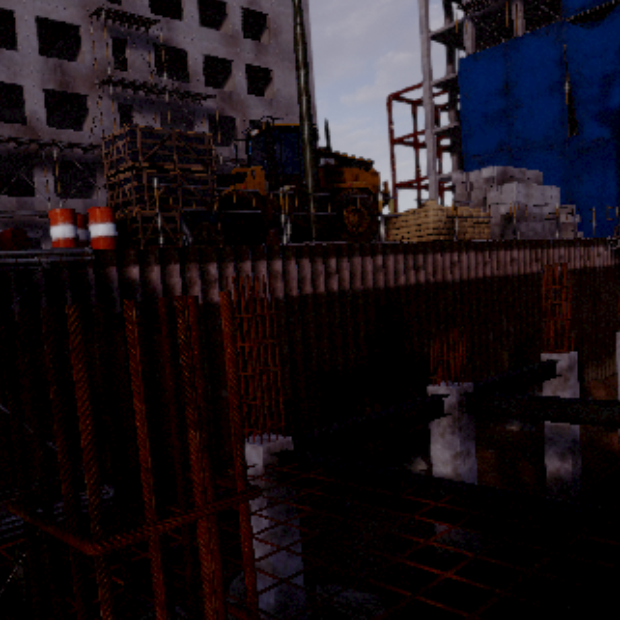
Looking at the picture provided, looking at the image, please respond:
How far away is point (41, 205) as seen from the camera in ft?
113

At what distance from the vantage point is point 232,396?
165 cm

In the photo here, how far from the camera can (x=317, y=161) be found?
21.1m

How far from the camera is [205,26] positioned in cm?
4820

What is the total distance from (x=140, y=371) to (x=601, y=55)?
5166 cm

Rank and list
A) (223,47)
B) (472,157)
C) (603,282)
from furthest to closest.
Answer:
1. (472,157)
2. (223,47)
3. (603,282)

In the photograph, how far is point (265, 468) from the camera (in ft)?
27.5

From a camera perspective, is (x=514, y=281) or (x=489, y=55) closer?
(x=514, y=281)

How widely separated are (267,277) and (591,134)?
39.2m

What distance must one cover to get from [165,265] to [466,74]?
4621 centimetres

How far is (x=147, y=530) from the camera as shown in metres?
1.40

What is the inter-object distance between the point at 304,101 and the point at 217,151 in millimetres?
28733

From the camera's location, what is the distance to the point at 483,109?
171 feet

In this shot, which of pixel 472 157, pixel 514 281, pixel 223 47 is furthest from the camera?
pixel 472 157

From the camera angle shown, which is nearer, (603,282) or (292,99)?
(603,282)

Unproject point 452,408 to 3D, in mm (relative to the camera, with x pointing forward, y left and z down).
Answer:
(12095, -2623, 1913)

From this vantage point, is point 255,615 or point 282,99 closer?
point 255,615

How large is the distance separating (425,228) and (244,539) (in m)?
21.2

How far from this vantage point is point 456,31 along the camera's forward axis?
53.2 metres

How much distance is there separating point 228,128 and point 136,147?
35608 mm

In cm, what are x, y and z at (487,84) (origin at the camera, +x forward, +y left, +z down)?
(5166, -1320, -1720)

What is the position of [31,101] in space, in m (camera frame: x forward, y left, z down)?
(34.40, 15.98, -11.82)

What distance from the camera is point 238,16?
4634 cm
